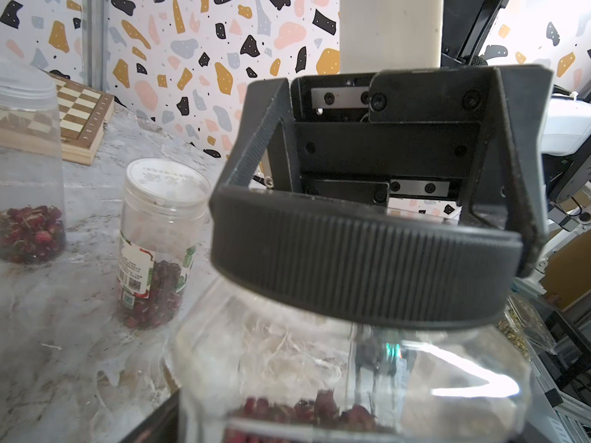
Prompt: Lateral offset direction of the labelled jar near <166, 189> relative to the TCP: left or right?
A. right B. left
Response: B.

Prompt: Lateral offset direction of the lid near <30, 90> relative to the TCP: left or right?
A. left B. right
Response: A.

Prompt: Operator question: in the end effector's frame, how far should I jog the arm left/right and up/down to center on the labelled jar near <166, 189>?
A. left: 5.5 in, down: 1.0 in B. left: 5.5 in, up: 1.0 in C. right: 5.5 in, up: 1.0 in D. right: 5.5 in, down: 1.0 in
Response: B.

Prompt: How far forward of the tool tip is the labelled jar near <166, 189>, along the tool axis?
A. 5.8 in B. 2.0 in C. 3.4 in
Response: A.

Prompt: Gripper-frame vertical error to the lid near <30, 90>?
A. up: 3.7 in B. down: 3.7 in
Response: A.

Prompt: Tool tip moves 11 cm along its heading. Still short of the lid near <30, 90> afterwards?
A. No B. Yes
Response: B.

